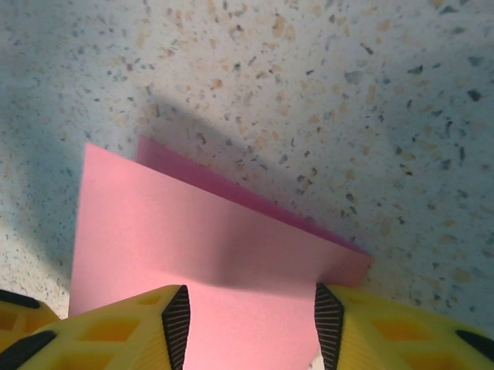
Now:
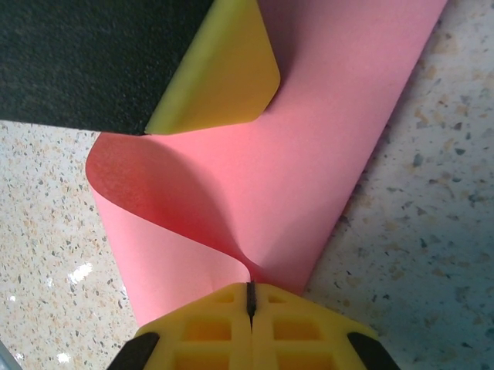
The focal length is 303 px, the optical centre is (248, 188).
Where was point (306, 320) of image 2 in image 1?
on the gripper
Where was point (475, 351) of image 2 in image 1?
out of view
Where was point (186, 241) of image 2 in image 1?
out of view
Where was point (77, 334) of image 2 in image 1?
out of view
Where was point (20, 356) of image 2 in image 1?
out of view
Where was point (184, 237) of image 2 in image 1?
out of view
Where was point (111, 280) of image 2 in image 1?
out of view
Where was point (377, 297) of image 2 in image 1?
out of view
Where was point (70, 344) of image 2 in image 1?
out of view
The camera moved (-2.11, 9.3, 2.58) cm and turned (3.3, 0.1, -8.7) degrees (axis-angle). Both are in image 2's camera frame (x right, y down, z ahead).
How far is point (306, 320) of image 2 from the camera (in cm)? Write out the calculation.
Match in image 1: it moves with the camera, so can't triangulate
Estimated depth ≈ 7.0 cm
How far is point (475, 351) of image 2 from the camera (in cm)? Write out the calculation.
Match in image 1: out of view, so can't triangulate
Estimated depth ≈ 7.3 cm
